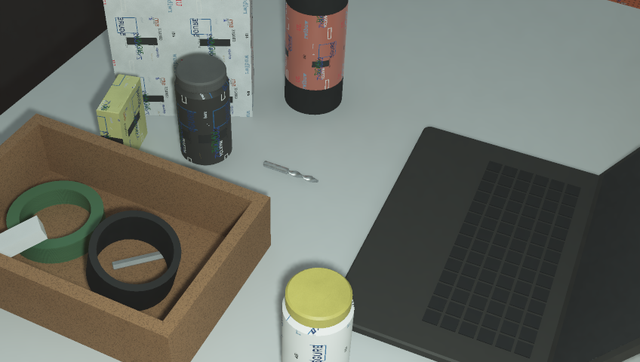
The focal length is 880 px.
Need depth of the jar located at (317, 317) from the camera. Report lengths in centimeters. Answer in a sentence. The scene depth at the jar located at (317, 317) is 73.6 centimeters.
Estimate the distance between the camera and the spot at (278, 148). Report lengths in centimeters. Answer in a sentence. The distance between the camera and the spot at (278, 148) comes out to 108.3 centimeters.
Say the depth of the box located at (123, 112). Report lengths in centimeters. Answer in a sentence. The box located at (123, 112) sits 99.9 centimeters from the camera.
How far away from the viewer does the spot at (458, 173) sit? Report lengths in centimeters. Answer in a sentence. In this image, the depth of the spot at (458, 173) is roughly 104.4 centimeters.
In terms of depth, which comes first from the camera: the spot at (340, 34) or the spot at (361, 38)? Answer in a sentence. Weighing the spot at (340, 34) against the spot at (361, 38) for camera distance, the nearer is the spot at (340, 34).
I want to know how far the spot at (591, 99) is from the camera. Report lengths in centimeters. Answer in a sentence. From the lens, the spot at (591, 99) is about 117.6 centimeters away.
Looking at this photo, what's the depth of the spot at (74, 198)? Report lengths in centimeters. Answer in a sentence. From where the picture was taken, the spot at (74, 198) is about 99.0 centimeters away.
